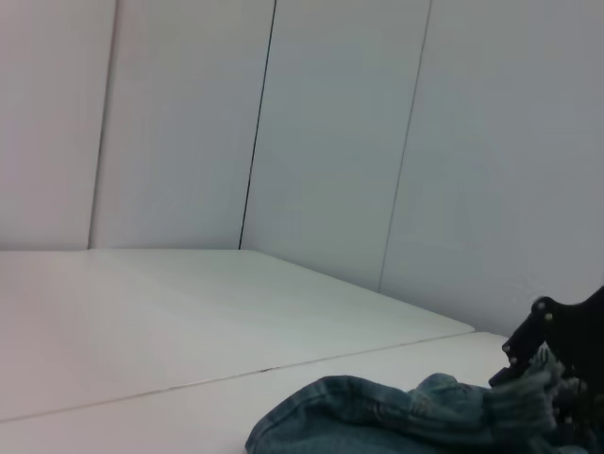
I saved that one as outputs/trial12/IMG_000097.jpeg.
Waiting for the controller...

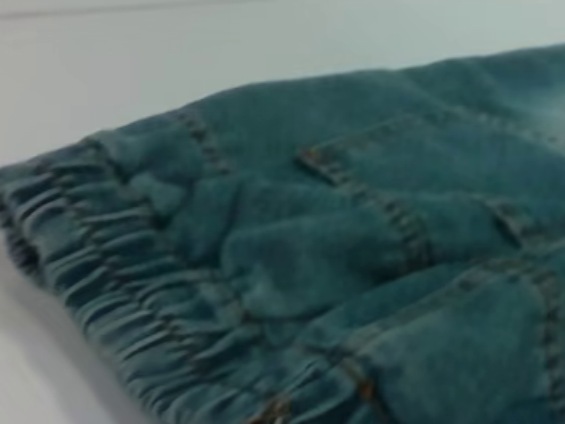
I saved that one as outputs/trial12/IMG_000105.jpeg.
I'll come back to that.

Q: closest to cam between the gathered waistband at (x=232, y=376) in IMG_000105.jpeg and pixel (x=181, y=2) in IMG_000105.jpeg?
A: gathered waistband at (x=232, y=376) in IMG_000105.jpeg
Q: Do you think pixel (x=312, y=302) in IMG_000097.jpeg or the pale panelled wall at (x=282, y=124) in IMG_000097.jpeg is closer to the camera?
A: pixel (x=312, y=302) in IMG_000097.jpeg
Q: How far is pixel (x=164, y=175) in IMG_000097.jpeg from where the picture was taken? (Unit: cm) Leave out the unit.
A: 116.2
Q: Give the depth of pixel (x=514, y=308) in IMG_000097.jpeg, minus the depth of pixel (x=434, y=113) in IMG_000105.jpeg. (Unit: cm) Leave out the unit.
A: 51.0
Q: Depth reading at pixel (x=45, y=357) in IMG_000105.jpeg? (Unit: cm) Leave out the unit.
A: 29.2
